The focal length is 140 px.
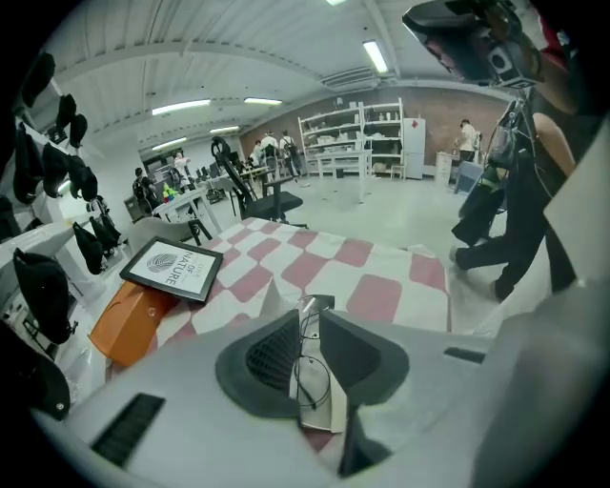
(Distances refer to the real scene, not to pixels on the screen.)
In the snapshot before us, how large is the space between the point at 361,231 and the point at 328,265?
1401 millimetres

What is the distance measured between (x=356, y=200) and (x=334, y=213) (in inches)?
24.02

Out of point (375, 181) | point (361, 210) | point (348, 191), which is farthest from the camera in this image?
point (375, 181)

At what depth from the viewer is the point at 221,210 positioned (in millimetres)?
3175

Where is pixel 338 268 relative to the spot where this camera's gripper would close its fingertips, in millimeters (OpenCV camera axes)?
(51, -2, 154)

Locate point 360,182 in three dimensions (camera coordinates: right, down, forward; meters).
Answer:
(0.800, -0.886, 2.010)

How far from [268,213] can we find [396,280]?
1154 millimetres

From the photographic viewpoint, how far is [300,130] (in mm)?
3915

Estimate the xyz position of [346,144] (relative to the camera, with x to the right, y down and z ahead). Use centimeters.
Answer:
(108.4, -270.8, 350.7)

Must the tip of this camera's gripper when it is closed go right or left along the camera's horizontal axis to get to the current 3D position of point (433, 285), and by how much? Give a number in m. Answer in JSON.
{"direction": "right", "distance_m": 0.195}

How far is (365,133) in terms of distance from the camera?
3.071m

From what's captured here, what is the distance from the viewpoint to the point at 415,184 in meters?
2.717

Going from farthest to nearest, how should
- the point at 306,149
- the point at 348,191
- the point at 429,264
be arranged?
the point at 306,149 → the point at 348,191 → the point at 429,264

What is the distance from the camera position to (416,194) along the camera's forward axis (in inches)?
86.68

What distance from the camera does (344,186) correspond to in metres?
3.064

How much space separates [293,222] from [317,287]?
5.744 ft

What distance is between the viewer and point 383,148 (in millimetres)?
3135

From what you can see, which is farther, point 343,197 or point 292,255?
point 343,197

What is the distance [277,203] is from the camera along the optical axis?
44.38 inches

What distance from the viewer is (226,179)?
1961 millimetres

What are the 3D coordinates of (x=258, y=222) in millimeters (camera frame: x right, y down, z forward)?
(-173, -66, 493)

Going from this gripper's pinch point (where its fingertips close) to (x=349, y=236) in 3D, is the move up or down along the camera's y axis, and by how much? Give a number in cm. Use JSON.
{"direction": "up", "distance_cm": 9.9}

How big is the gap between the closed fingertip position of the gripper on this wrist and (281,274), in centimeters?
17.7

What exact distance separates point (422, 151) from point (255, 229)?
421.5cm

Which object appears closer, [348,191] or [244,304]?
[244,304]

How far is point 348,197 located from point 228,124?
548.0 centimetres

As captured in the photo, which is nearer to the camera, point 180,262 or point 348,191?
point 180,262
